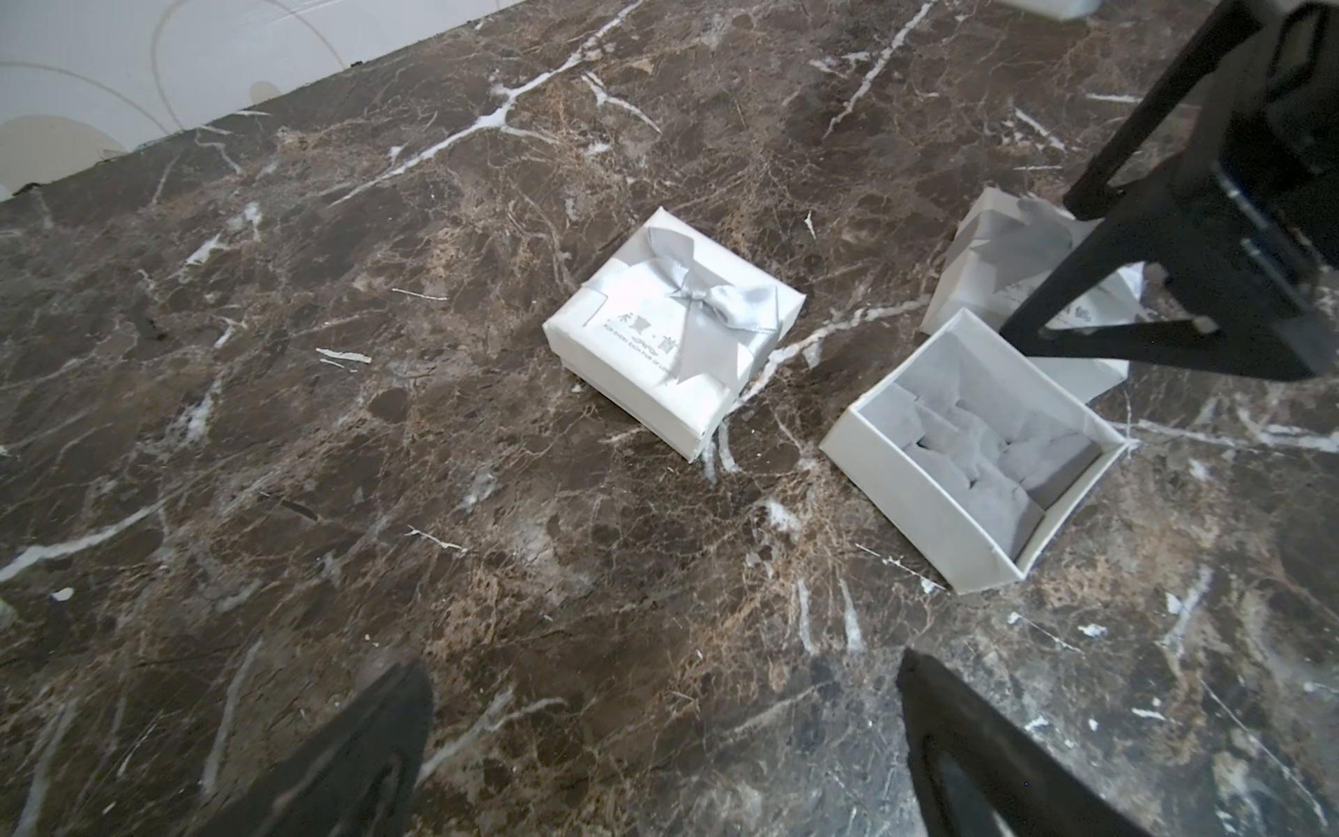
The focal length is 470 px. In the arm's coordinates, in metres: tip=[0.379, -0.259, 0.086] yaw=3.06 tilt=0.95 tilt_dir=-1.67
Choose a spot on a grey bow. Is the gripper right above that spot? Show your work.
Grey bow: at (715, 337)
Spot straight below the gripper: (657, 680)
Offset right in the picture ≈ 0.020 m
Offset up in the picture ≈ 0.105 m
Picture right, in the arm's axes = (cos(yaw), sin(yaw)) = (cos(3.06), sin(3.06)) = (-0.997, 0.082)
Picture up, in the arm's axes = (-sin(yaw), cos(yaw)) = (-0.082, -0.997)
Move = offset right * picture right + offset up * picture up = 0.020 * (-0.997, 0.082) + 0.105 * (-0.082, -0.997) = (-0.029, -0.103) m
Target = tip + move = (0.379, -0.259) + (-0.029, -0.103) = (0.350, -0.362) m
Length of the move = sqrt((-0.029)^2 + (-0.103)^2) = 0.107 m
Lined up (within 0.02 m)? 0.107 >= 0.02, so no
